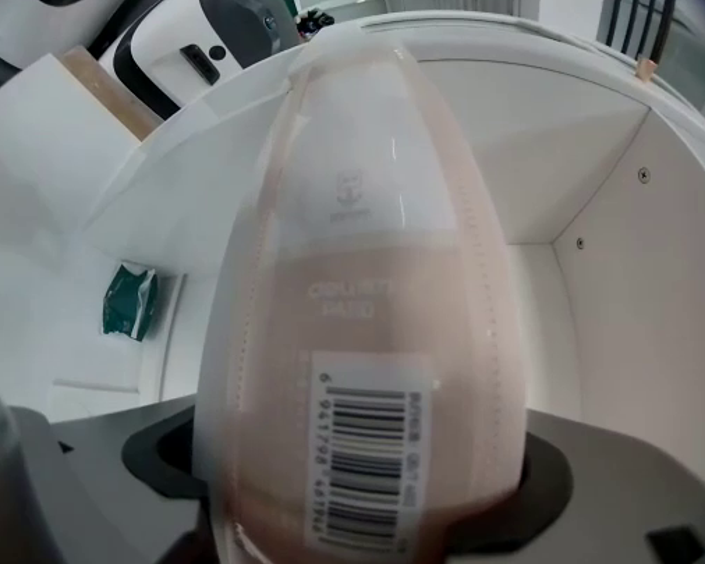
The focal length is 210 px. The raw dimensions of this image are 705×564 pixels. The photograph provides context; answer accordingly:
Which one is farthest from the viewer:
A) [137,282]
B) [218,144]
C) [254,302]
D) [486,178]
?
[137,282]

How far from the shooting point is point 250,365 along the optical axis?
0.223 ft

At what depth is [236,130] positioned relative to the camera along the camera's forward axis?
13.4 cm

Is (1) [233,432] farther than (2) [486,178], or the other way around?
(2) [486,178]

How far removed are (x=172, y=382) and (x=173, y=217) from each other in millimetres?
324

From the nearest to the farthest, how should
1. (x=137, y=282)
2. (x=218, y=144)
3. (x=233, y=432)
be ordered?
(x=233, y=432), (x=218, y=144), (x=137, y=282)

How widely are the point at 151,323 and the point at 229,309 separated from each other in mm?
508

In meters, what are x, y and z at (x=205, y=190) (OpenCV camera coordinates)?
(-0.155, -0.102, 0.187)

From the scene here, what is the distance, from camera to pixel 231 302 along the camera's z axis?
2.98 inches

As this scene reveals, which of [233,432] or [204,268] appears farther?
[204,268]

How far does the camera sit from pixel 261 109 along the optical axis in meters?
0.122

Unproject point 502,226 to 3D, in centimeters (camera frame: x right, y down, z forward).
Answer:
(19.0, -7.3, 23.9)

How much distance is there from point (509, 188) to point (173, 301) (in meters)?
0.605

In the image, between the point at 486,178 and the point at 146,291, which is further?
the point at 146,291

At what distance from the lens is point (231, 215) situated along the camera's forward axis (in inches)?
9.07

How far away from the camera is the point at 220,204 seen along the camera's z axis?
21.0 cm

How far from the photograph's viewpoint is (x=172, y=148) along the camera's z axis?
13.5cm

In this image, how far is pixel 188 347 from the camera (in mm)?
329

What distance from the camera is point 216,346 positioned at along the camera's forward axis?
69mm

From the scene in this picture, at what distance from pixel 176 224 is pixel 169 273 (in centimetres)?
23.0

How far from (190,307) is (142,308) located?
9.7 cm

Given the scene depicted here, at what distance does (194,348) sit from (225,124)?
38.0cm

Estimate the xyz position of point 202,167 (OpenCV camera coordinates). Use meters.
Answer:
(-0.140, -0.113, 0.162)
